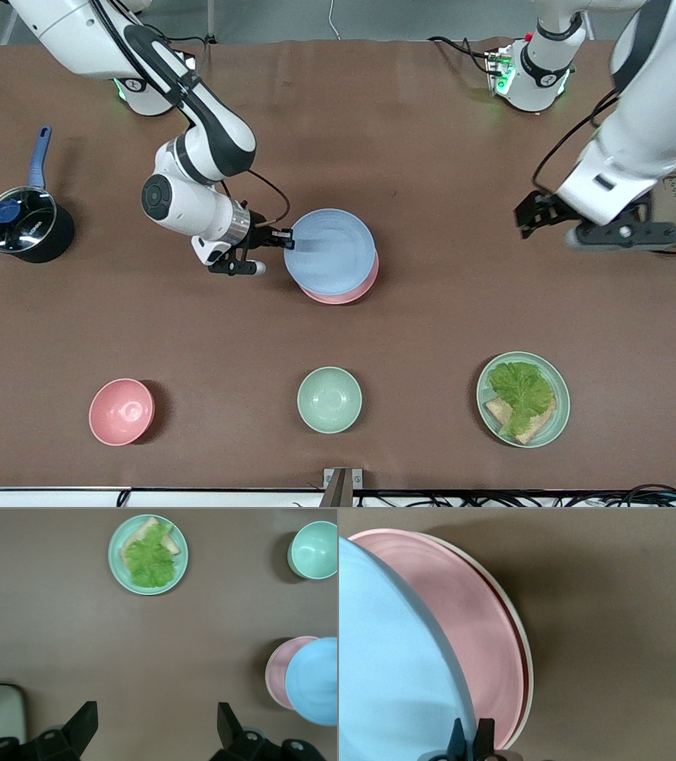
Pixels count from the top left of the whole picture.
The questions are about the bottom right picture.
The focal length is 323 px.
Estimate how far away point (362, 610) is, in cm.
19.0
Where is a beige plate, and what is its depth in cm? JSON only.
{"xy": [525, 659], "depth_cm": 21.4}
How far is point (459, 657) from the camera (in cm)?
23.4
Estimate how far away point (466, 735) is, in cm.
13.9
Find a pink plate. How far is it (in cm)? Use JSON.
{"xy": [477, 635], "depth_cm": 22.6}
